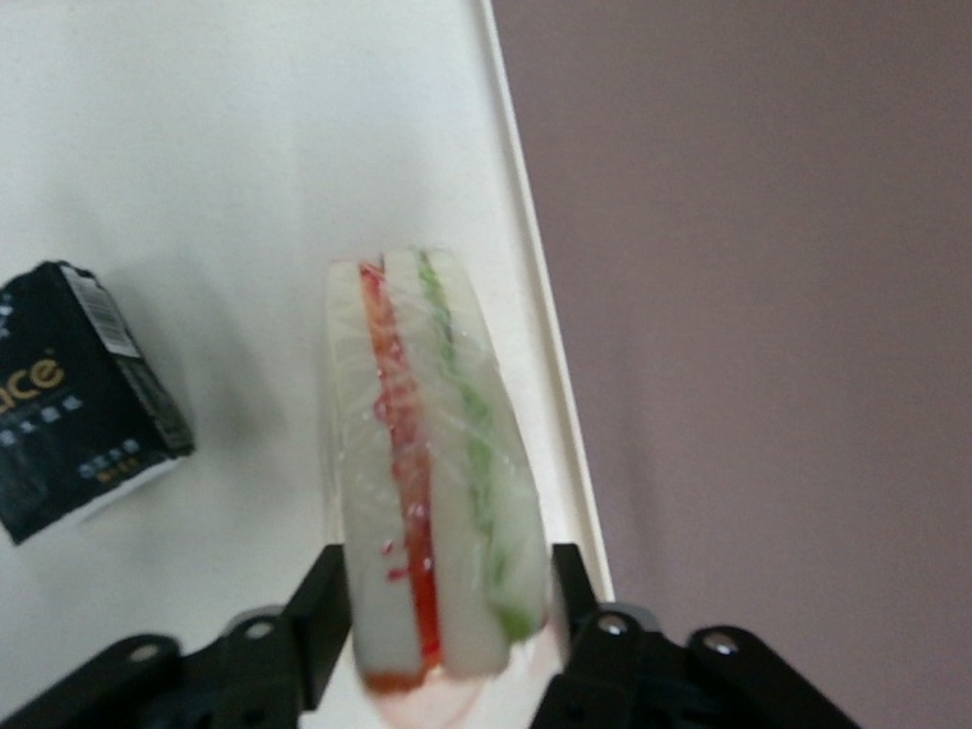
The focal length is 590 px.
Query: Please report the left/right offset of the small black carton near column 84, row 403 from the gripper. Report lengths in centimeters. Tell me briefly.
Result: About 11.2 cm to the left, I think.
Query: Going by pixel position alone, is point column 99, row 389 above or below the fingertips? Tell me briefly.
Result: In the image, point column 99, row 389 is above the fingertips.
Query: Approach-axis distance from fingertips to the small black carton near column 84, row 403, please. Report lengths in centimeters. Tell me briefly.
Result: 2.3 cm along the approach axis.
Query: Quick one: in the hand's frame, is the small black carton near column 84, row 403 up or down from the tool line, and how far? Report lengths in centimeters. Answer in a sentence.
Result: You need 3.9 cm up.
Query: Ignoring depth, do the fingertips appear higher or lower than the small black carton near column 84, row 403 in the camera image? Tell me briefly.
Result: In the camera image, the fingertips appear lower than the small black carton near column 84, row 403.
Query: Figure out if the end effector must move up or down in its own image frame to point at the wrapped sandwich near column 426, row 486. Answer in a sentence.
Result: Go up to aim at the wrapped sandwich near column 426, row 486.
